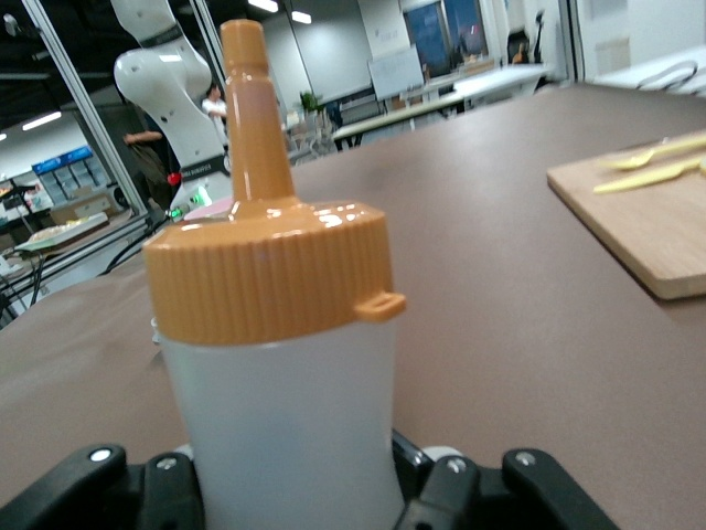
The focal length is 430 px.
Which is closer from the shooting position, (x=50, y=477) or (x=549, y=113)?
(x=50, y=477)

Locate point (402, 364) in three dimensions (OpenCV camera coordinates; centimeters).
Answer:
(3.2, 6.9, 30.0)

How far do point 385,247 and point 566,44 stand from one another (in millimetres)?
1759

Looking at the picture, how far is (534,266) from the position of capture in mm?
372

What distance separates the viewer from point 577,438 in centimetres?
20.4

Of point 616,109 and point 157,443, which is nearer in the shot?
point 157,443

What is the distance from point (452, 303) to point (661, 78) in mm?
1025

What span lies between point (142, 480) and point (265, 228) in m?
0.073

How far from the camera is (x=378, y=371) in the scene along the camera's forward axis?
3.71 inches

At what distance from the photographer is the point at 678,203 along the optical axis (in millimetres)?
362

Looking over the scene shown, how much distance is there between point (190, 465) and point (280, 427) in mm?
43

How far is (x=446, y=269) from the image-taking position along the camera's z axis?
1.370ft

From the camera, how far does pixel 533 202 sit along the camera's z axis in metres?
0.514

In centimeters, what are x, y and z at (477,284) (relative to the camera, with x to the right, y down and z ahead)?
(10.6, 1.5, 37.4)

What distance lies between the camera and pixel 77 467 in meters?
0.094

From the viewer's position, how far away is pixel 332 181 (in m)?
1.069

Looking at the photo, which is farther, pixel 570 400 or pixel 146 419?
pixel 146 419

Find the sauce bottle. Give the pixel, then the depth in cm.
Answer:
(284, 410), 8.6 cm
